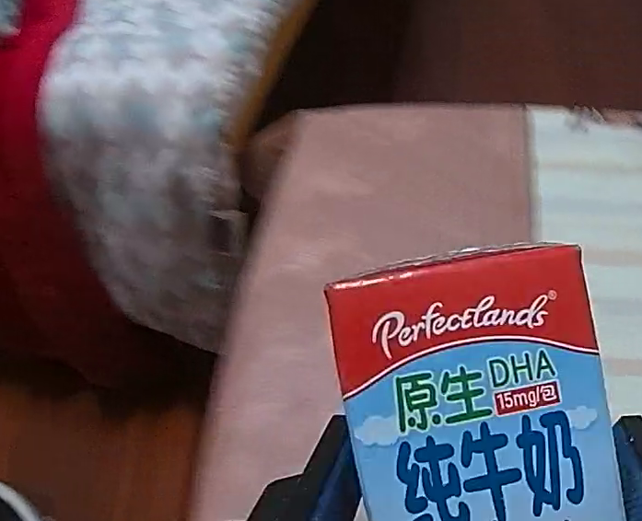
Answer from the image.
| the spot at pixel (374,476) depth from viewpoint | 3.9 in. |
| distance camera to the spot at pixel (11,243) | 26.3 in. |
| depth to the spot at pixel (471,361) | 3.9 in. |
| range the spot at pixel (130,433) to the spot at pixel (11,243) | 13.7 in. |
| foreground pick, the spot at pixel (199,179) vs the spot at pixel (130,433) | The spot at pixel (199,179). |
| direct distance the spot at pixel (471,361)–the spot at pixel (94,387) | 36.6 in. |
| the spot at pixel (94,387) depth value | 35.6 in. |
